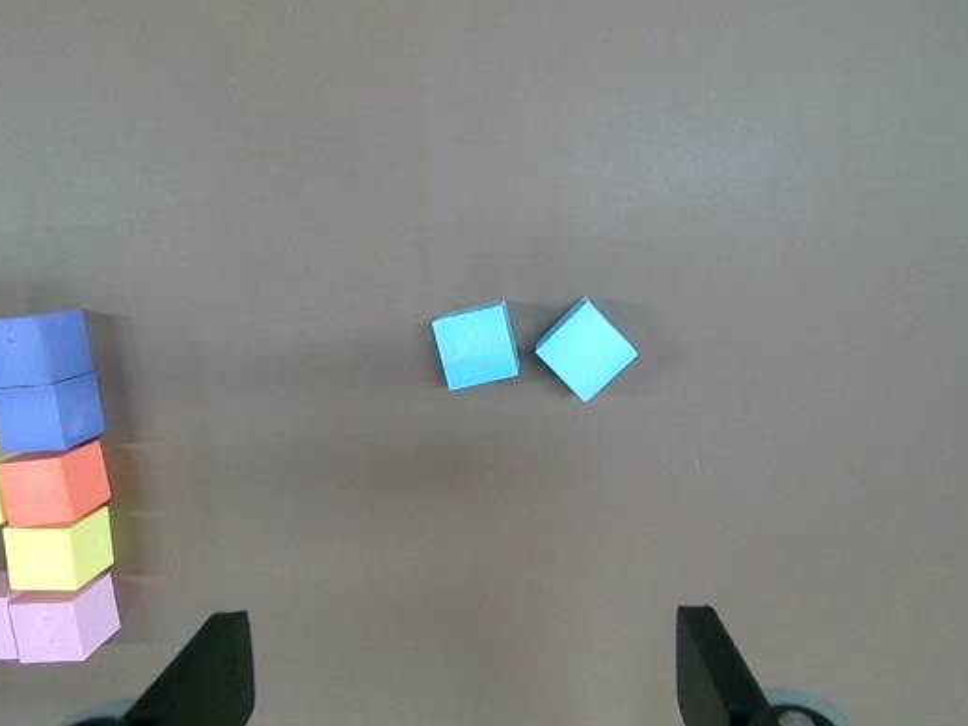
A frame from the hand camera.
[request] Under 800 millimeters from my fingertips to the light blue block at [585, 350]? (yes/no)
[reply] Yes
